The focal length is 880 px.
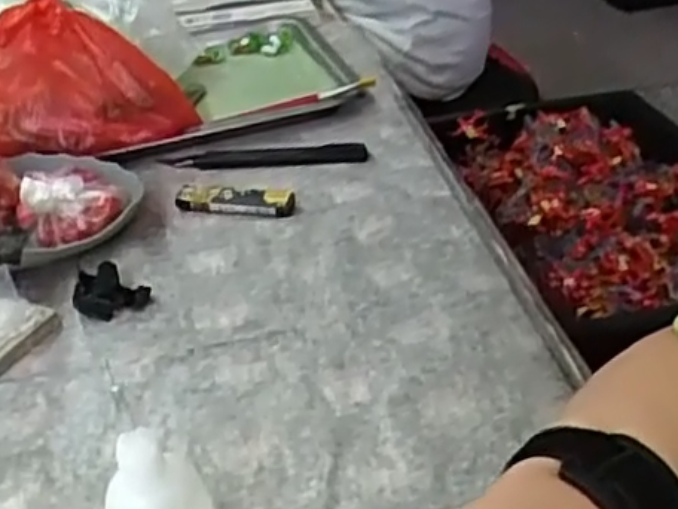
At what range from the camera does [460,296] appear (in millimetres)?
482

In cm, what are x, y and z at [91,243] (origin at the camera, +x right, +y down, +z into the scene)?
(-15.4, -0.7, 53.7)

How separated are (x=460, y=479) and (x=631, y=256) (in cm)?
56.2

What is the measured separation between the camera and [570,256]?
878mm

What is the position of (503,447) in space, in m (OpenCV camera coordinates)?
(0.072, 0.085, 0.396)

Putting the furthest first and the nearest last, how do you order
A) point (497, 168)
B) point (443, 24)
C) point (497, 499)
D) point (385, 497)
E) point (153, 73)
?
point (443, 24) → point (497, 168) → point (153, 73) → point (385, 497) → point (497, 499)

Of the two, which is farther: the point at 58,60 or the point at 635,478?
the point at 58,60

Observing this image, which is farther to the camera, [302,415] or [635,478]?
[302,415]

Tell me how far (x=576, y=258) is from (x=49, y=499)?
2.013ft

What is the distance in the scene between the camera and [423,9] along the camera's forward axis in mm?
1137

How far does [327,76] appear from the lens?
71.6 cm

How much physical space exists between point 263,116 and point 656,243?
470 mm

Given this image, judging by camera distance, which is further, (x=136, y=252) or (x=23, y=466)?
(x=136, y=252)

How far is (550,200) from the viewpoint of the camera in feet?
3.07

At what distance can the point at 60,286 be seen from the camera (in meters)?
0.53

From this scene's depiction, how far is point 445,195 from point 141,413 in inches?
9.66

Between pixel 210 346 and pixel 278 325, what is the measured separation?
0.04m

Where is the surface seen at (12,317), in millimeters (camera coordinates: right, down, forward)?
(-183, 36, 484)

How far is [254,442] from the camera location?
41.0cm

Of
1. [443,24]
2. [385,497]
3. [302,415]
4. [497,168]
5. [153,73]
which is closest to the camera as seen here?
[385,497]

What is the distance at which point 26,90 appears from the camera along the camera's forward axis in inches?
23.66

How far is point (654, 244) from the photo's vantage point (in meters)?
0.91

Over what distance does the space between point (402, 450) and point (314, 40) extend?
1.576 ft
